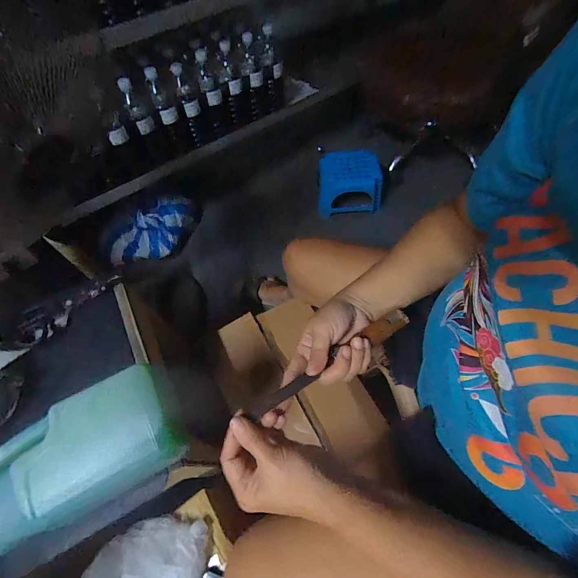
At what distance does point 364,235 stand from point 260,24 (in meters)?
0.966

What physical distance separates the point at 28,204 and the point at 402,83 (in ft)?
4.748

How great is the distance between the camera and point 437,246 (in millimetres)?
384

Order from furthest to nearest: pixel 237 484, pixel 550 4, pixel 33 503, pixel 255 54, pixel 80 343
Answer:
pixel 255 54 → pixel 550 4 → pixel 80 343 → pixel 33 503 → pixel 237 484

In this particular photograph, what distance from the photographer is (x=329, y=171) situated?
1197mm

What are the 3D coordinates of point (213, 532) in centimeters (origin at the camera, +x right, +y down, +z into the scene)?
(-12.3, 39.7, 50.3)

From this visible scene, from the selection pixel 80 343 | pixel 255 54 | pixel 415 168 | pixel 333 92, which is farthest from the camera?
pixel 415 168

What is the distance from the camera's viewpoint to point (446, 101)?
97.2 centimetres

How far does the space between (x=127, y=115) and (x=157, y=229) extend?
387mm

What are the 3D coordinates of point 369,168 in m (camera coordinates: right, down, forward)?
(0.315, -0.468, 1.200)

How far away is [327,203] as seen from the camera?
1.205 m

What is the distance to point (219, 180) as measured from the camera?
1.264 meters

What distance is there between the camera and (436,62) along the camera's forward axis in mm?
879

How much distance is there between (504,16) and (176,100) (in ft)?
3.083

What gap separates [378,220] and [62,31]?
1.296 meters

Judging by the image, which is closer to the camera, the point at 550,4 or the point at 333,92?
the point at 550,4

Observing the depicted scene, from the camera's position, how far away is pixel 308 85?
116.5 centimetres

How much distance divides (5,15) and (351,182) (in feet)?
3.214

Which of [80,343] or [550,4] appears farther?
[550,4]

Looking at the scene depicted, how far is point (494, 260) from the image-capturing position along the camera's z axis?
0.794 ft

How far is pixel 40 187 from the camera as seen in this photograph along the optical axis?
2.714 ft

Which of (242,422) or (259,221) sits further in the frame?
(259,221)

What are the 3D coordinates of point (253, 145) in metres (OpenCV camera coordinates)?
(-0.139, -0.566, 1.219)
